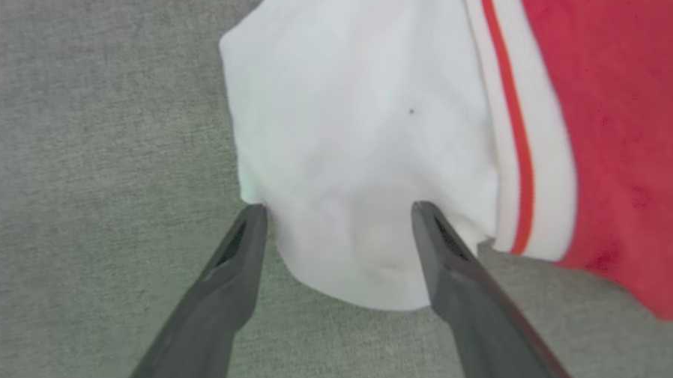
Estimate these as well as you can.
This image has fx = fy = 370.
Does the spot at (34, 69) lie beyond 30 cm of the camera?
No
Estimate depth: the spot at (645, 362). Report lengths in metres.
Depth: 0.145 m.
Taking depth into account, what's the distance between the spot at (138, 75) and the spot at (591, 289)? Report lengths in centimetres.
Close to 18.5 cm.
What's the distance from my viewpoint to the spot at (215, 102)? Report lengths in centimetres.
The camera is 12.6 cm from the spot at (215, 102).
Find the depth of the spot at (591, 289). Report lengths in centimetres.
Looks like 13.9 cm.
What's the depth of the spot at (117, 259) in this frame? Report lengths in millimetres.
I'd estimate 128 mm.
